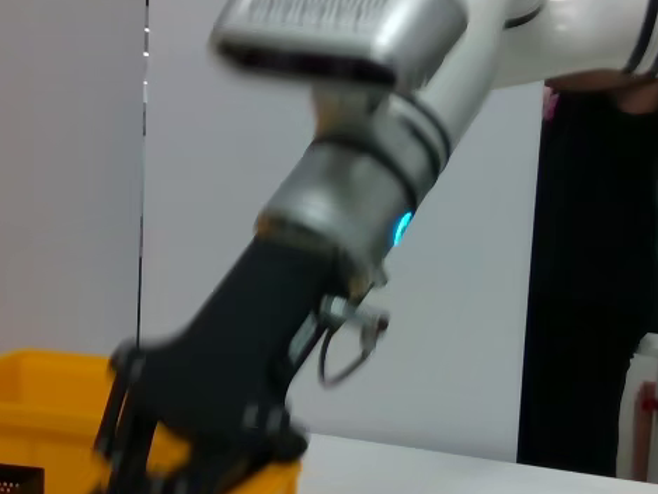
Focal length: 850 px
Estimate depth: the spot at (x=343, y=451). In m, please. around 0.809m
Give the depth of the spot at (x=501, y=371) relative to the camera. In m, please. around 0.833m
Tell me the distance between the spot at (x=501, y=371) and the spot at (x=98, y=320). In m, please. around 0.396m
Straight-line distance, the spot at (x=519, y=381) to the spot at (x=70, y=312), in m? around 0.431m
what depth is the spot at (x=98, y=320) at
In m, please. around 0.831m
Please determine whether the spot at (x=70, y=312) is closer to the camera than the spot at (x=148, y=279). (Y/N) Y
